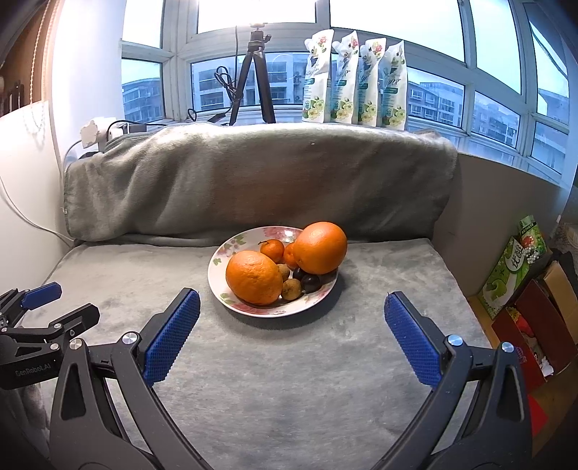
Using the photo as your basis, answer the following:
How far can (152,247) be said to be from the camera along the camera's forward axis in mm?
367

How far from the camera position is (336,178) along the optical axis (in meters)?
0.329

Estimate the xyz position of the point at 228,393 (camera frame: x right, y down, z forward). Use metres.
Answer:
(-0.062, 0.165, 0.170)

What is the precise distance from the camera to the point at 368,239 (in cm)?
38.6

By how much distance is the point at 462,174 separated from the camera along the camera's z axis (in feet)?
1.049

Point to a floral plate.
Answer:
(231,250)

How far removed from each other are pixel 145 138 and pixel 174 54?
84.5 centimetres

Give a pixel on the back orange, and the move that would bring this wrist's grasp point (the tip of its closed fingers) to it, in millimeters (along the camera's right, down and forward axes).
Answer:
(320, 248), offset (33, -14, 126)

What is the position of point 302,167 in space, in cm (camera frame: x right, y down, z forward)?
(1.7, -8.9, 31.7)

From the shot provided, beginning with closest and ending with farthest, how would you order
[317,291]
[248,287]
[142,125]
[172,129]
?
[248,287] → [317,291] → [172,129] → [142,125]

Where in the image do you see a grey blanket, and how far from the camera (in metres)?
(325, 380), 0.185 metres

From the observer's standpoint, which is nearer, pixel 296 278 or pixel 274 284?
pixel 274 284

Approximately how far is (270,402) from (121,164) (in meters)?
0.410

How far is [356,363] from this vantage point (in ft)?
0.650

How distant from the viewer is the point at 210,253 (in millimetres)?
360

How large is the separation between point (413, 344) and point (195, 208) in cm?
34.6

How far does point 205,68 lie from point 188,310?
46.68 inches

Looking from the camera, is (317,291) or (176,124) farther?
(176,124)

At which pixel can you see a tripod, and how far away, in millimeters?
(262, 79), 335 millimeters

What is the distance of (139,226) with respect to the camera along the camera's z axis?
37.0 centimetres

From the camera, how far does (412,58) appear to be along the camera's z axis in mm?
748
